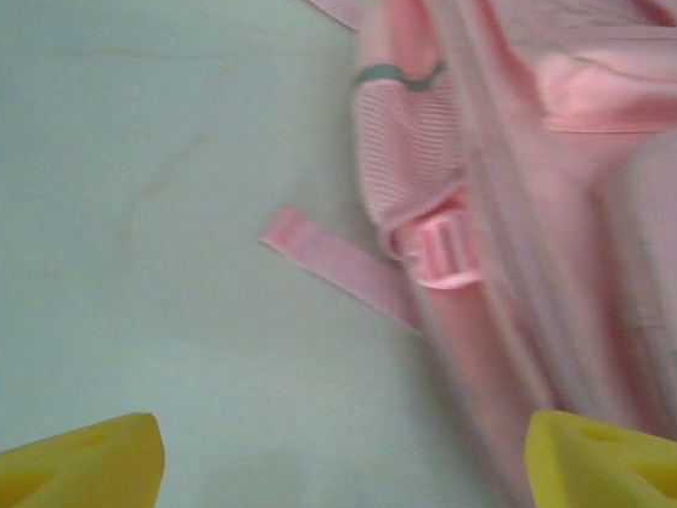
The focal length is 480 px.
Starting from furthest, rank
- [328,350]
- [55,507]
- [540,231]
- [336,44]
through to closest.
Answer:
[336,44] → [328,350] → [540,231] → [55,507]

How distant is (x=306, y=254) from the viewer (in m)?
0.26

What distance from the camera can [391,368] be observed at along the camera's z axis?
9.46 inches

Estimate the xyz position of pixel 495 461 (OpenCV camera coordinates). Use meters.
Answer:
(0.064, 0.084, 0.193)

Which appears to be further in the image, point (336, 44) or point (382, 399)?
point (336, 44)

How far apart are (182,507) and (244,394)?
0.176ft

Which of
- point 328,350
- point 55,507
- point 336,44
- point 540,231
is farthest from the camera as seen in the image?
point 336,44

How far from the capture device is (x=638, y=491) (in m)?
0.06

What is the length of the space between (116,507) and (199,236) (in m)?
0.19

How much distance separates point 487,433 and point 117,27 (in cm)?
32.0

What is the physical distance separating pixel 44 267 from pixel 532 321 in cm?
23.1

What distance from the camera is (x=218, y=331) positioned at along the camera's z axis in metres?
0.24

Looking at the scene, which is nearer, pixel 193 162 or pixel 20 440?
pixel 20 440

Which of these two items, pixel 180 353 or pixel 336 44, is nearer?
pixel 180 353

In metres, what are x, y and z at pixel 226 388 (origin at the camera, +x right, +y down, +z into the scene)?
(-0.053, 0.064, 0.227)

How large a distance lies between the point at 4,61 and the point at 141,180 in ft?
0.40

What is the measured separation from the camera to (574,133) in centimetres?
20.8

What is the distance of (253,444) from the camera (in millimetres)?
218

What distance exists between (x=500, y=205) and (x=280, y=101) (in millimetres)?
165

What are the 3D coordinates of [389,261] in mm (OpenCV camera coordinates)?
(28, 4, 264)

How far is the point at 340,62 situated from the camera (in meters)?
0.32

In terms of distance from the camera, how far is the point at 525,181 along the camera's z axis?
194 mm

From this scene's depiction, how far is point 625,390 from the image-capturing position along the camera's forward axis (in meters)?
0.17
